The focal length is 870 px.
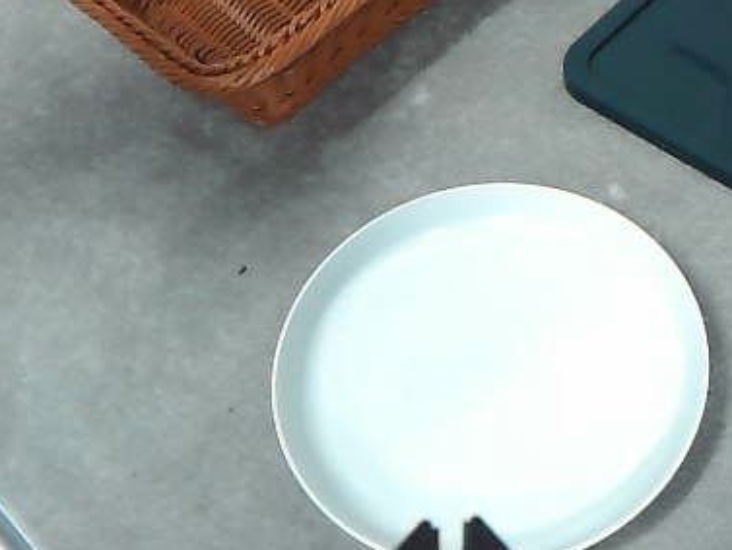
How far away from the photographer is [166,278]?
0.454 meters

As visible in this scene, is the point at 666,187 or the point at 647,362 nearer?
the point at 647,362

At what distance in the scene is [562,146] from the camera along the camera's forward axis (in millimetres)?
443

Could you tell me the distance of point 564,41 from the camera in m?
0.483

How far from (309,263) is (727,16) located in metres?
0.256

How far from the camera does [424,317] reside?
1.317 feet

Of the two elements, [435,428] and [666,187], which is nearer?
[435,428]

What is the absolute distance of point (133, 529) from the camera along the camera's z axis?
1.251 ft

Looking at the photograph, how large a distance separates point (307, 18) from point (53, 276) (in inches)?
7.32

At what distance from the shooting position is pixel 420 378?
1.264 feet

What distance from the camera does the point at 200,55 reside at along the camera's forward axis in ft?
1.730

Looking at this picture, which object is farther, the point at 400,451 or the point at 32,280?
the point at 32,280

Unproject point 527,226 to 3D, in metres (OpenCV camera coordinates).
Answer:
(0.076, -0.023, 0.412)

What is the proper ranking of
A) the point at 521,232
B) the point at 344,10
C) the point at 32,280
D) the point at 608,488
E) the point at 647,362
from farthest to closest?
the point at 32,280 > the point at 344,10 > the point at 521,232 > the point at 647,362 > the point at 608,488

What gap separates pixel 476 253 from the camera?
41.4 centimetres

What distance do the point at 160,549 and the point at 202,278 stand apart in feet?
0.448

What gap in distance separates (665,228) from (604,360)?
0.254ft

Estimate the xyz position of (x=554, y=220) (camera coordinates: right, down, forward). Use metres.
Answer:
(0.088, -0.026, 0.407)

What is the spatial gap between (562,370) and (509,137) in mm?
140

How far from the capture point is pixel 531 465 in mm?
351

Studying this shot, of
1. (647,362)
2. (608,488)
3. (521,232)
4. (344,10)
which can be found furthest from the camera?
(344,10)

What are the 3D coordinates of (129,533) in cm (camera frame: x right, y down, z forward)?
(-10.1, 11.1, 38.1)

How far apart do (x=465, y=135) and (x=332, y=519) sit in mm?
217
